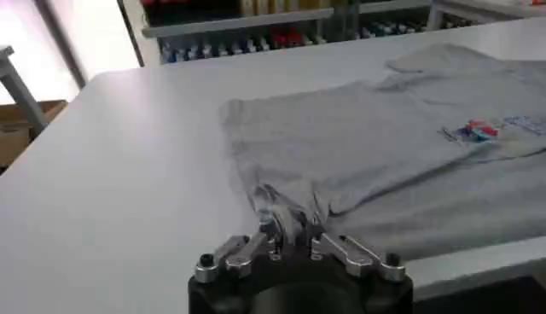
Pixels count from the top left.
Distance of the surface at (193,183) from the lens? Roughly 314 millimetres from the viewpoint.
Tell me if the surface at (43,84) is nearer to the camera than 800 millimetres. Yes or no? No
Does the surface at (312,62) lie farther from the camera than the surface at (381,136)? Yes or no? Yes
